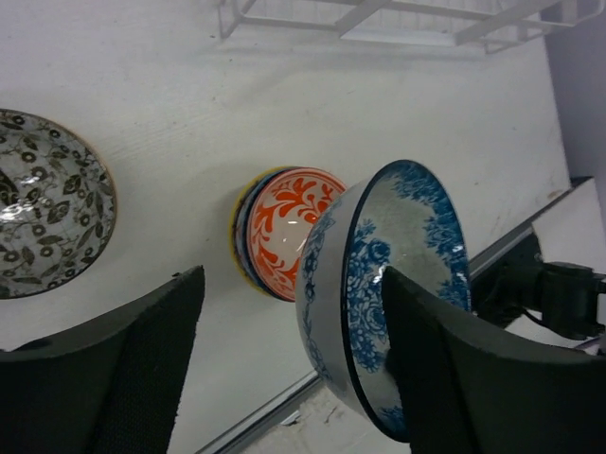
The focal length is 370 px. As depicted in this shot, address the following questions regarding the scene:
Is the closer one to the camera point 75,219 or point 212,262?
point 75,219

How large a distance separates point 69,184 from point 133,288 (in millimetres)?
102

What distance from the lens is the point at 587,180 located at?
66.4cm

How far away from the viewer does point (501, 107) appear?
0.551m

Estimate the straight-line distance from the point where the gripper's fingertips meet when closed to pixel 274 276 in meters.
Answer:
0.178

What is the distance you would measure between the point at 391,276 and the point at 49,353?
0.098 m

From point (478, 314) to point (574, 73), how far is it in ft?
1.443

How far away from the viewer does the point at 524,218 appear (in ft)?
1.952

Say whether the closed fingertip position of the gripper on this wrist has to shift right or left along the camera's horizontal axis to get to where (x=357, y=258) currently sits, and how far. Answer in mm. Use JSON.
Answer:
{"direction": "right", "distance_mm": 34}

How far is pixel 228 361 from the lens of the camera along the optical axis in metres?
0.371

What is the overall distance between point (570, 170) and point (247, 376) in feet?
2.249

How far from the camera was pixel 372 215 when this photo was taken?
0.193m

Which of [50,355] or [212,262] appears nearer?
[50,355]

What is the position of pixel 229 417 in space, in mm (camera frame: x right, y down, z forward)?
(-81, 192, 375)

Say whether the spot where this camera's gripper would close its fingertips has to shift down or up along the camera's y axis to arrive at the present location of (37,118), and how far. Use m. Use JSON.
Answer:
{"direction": "up", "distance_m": 0.095}

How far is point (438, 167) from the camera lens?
0.497m

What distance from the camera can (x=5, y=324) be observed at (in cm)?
28.3

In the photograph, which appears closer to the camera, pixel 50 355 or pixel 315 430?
pixel 50 355

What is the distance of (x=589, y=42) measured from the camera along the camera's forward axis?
58.2cm

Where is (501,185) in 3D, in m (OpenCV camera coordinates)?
(0.295, -0.068, 0.562)

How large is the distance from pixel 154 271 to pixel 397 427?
0.259 meters

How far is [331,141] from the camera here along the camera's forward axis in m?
0.415

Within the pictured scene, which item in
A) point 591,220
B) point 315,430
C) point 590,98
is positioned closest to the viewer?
point 315,430

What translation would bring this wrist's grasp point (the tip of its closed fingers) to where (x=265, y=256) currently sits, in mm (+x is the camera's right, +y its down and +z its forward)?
(-31, 0, 186)

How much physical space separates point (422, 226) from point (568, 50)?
2.041ft

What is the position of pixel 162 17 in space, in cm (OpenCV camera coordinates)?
(-13.0, -18.9, 32.4)

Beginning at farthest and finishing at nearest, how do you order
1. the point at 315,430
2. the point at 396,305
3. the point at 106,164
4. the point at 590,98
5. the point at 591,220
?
the point at 591,220, the point at 590,98, the point at 315,430, the point at 106,164, the point at 396,305
